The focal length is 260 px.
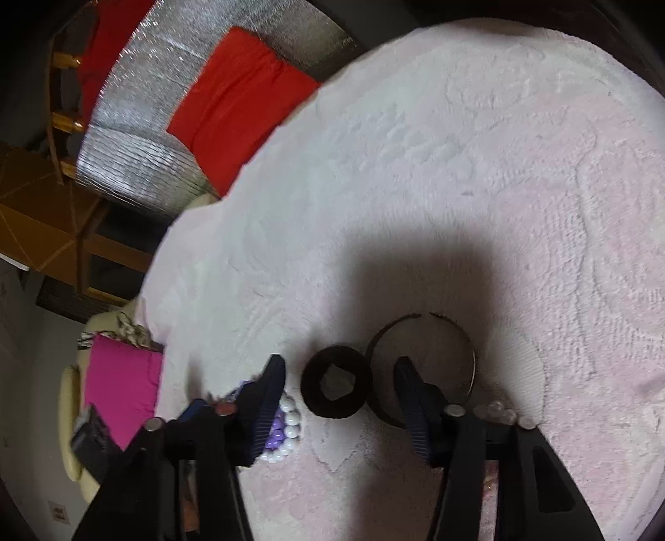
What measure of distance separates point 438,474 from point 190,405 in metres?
0.262

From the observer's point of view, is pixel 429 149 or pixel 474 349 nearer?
pixel 474 349

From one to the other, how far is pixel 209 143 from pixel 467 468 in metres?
0.792

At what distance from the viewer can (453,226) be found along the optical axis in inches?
4.95

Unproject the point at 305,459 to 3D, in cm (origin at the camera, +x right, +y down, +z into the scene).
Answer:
(-2.1, 11.2, 14.6)

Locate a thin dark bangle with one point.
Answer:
(428,366)

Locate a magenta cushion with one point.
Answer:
(120, 387)

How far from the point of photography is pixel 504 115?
11.1 centimetres

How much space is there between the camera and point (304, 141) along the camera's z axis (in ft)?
0.930

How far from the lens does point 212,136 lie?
54.4 centimetres

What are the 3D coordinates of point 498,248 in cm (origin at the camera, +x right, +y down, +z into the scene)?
(7.9, -2.2, 10.6)

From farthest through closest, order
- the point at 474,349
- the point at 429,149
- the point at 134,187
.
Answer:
1. the point at 134,187
2. the point at 429,149
3. the point at 474,349

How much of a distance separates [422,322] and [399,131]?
15.4cm

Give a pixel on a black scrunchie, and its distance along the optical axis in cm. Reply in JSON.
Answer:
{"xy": [336, 387], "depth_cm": 14.6}

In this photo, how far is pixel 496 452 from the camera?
62 mm

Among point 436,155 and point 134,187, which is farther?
point 134,187

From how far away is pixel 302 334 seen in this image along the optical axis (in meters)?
0.179

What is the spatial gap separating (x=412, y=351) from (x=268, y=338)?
0.124m

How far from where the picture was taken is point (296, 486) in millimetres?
144

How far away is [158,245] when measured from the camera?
874 mm
